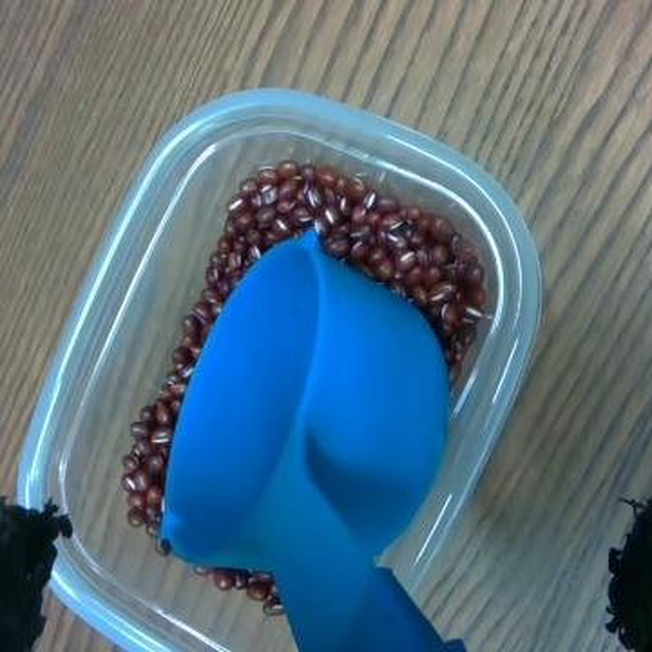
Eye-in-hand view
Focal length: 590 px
> Which way to the bowl at (136, 594) from the tool tip, left or right?
Left.
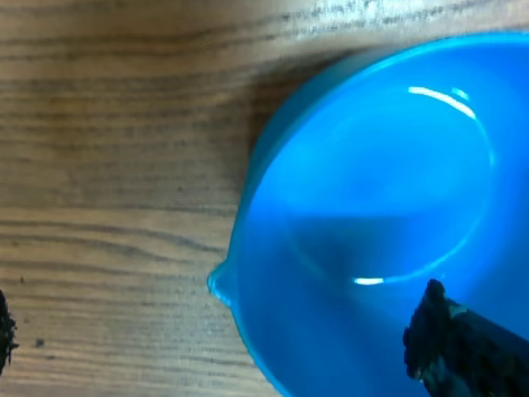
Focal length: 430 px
> Which way to the bright blue bowl at (441, 169) from the tool tip, left or right?
Right.
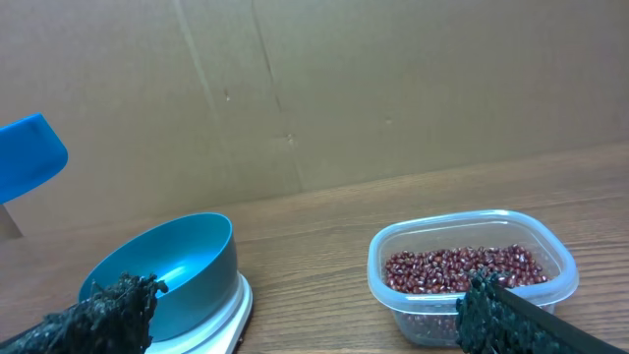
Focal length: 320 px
> Which way to the white scale at (214, 337) from the tool tip, left or right?
Left.
